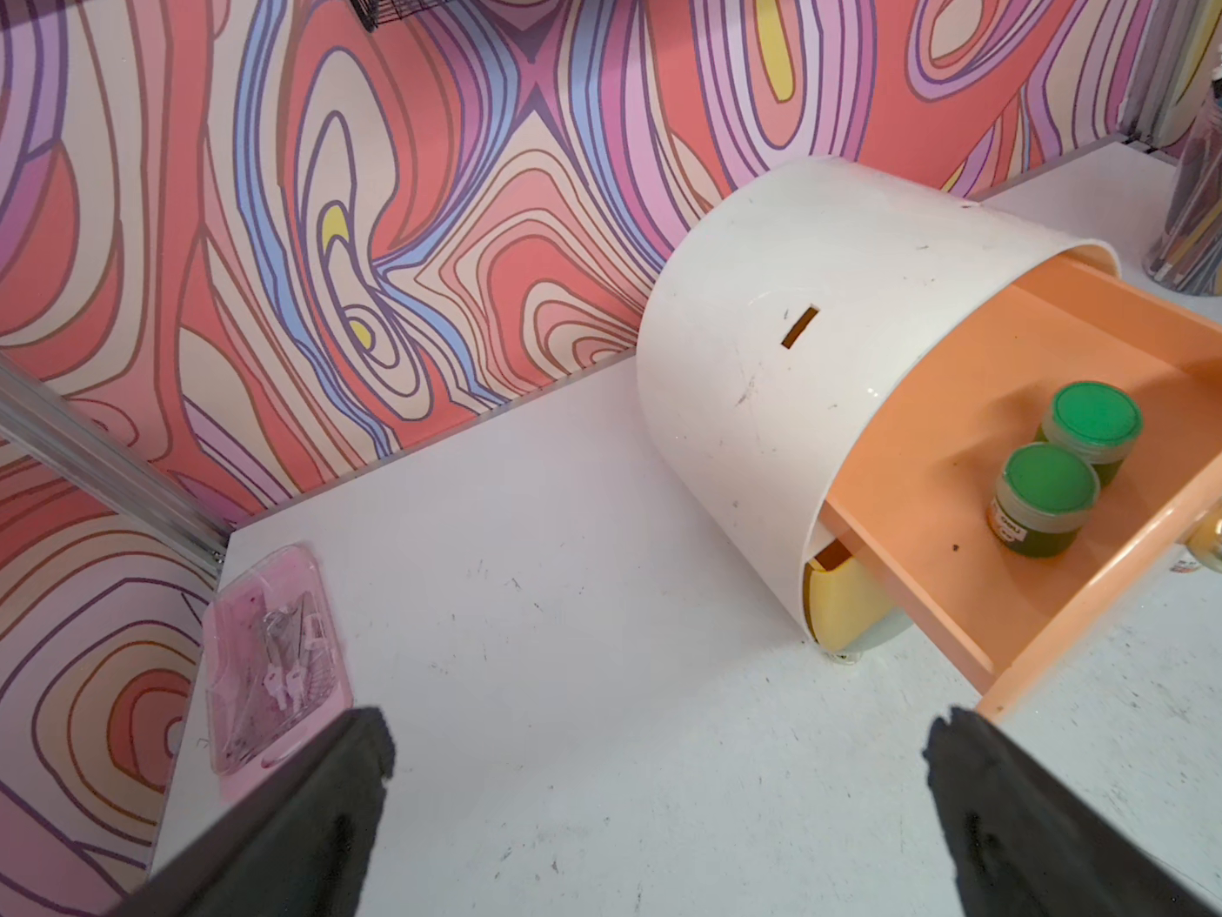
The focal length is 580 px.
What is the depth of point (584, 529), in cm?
52.9
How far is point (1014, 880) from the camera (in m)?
0.079
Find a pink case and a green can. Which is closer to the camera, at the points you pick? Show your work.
Pink case: at (270, 631), depth ≈ 52.2 cm
Green can: at (1047, 493), depth ≈ 23.0 cm
Depths: 23.0 < 52.2
Closer to the camera: green can
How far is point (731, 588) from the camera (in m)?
0.459
